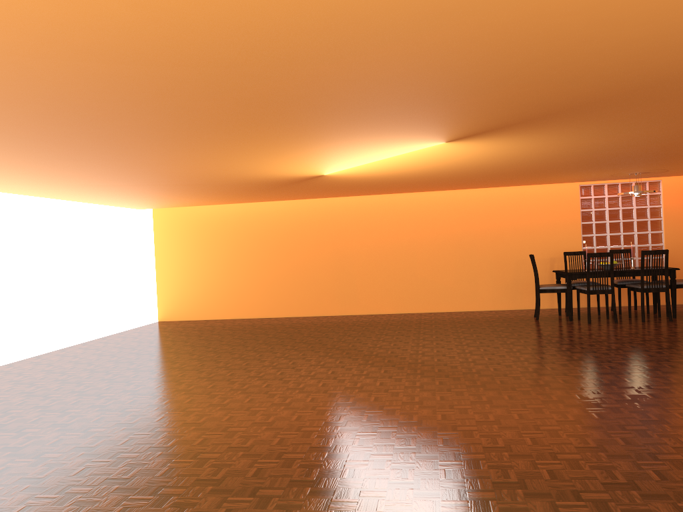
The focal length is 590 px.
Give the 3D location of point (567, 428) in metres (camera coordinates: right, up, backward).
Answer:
(1.16, -0.89, -3.04)

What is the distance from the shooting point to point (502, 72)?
2.59 m

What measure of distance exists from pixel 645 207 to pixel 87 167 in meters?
7.11

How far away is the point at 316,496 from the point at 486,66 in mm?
1896

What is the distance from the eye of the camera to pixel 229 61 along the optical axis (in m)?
2.26

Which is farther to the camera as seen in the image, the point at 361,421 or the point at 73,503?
the point at 361,421

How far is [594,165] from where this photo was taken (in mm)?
6113

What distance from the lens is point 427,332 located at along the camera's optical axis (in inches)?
261

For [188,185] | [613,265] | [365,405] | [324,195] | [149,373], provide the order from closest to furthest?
[365,405] < [149,373] < [188,185] < [613,265] < [324,195]

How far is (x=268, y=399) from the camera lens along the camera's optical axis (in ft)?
12.9

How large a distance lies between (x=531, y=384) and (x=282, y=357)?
7.84 feet

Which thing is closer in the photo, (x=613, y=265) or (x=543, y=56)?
(x=543, y=56)

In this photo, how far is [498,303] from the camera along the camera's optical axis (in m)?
8.43

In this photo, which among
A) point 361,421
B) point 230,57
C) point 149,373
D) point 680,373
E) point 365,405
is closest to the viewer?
point 230,57

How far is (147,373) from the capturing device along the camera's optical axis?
200 inches

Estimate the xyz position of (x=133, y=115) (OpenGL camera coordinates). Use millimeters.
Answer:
(-1067, 721, -3037)

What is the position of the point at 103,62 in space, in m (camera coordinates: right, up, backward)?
(-0.89, 0.72, -2.20)

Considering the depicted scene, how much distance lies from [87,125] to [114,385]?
7.47 feet

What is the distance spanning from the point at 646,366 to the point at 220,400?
310 centimetres

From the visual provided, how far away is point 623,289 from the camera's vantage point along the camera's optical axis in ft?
26.8

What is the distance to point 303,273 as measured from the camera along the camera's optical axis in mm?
8837

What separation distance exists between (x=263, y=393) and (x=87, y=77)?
2477 mm

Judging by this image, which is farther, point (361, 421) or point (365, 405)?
point (365, 405)
